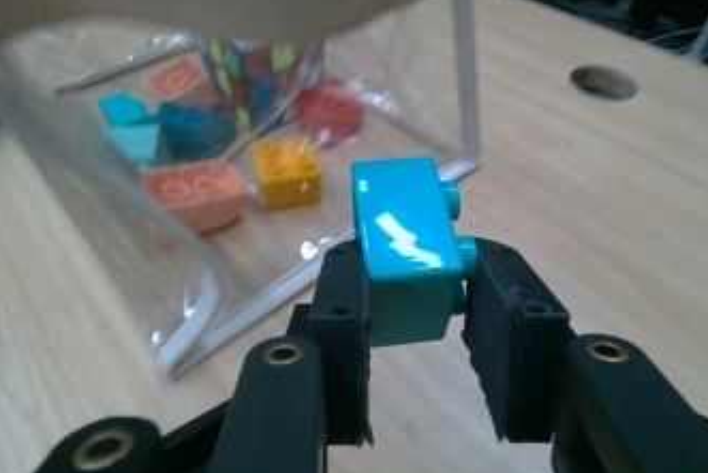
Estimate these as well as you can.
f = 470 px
> Which side of the frame, left or right, would you cut away to lose the salmon block at x=199, y=191 while keeping the red block at x=328, y=108?
A) left
B) right
A)
> Turning the camera which way, left or right, would fail to move the salmon block at x=199, y=191 toward the centre of the frame?
A) left
B) right
B)
